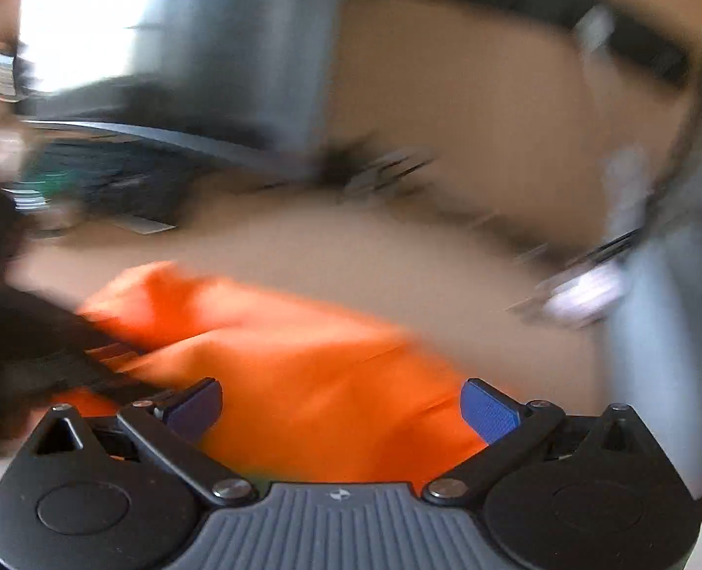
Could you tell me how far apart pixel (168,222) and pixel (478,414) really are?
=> Roughly 46.0 cm in a straight line.
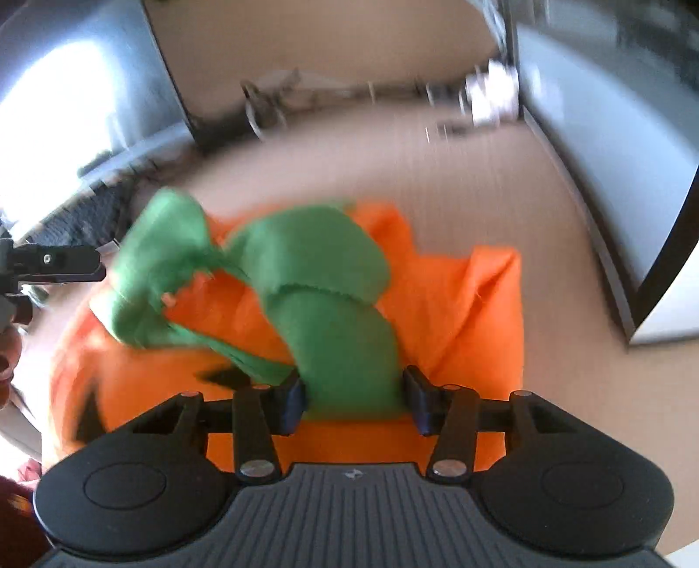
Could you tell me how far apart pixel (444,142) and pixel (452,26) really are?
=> Roughly 18.7 cm in a straight line.
